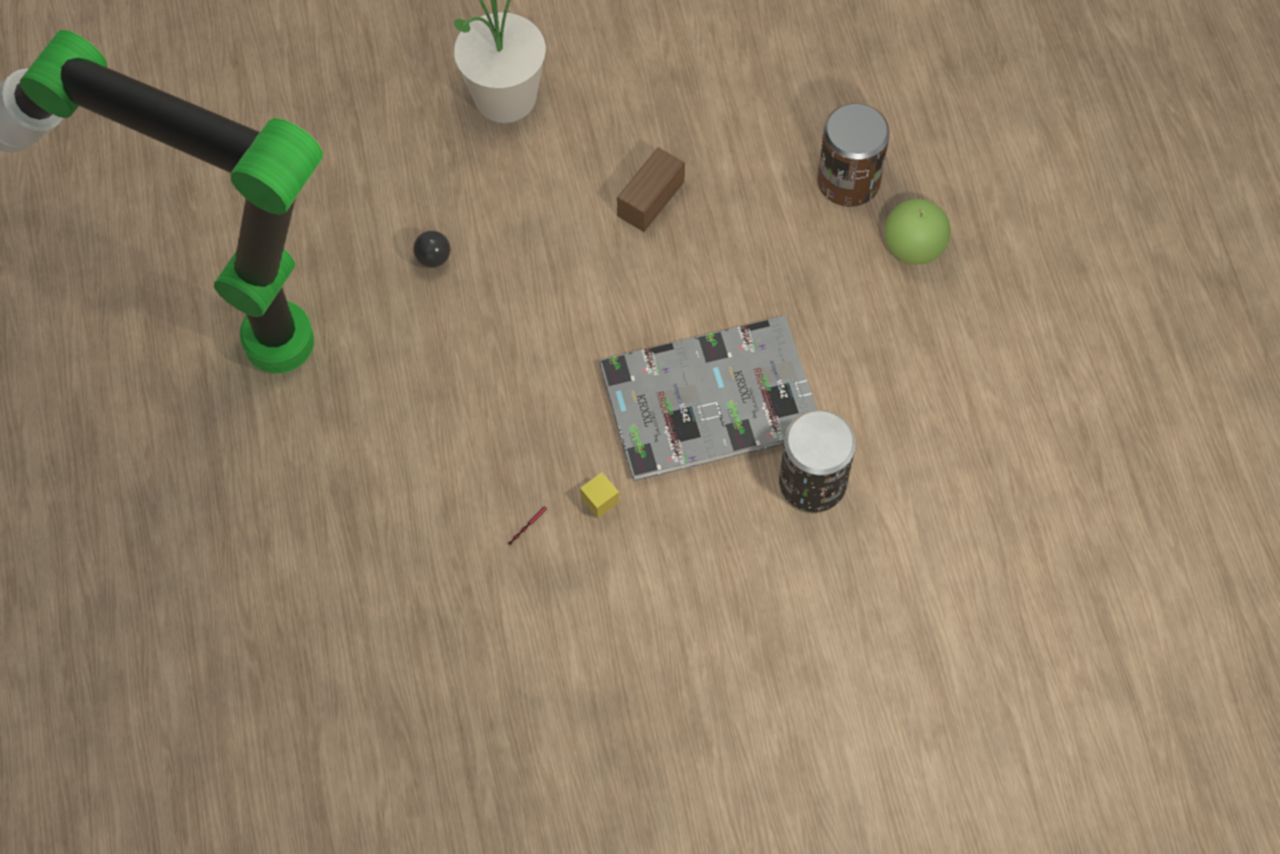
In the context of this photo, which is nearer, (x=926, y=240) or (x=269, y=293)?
(x=269, y=293)

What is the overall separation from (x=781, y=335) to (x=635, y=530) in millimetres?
281

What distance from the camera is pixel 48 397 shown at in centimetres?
224.4

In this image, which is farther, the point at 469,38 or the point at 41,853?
the point at 469,38

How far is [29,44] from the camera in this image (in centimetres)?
244.5

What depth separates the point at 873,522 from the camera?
217.3 centimetres

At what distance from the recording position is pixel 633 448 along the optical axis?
219.8 centimetres

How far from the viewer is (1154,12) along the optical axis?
2.453 m

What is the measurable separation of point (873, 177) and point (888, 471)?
0.344 meters

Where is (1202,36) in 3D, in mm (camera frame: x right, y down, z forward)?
(678, -471, 2437)

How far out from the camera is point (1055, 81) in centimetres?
241.1

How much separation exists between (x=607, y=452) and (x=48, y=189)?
737 mm

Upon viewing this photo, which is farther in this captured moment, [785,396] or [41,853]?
[785,396]

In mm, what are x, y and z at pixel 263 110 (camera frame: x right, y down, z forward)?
(-447, -376, 2402)

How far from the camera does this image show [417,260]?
2.290 meters

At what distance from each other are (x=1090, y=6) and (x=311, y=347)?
1027mm

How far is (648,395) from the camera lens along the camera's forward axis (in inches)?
87.59

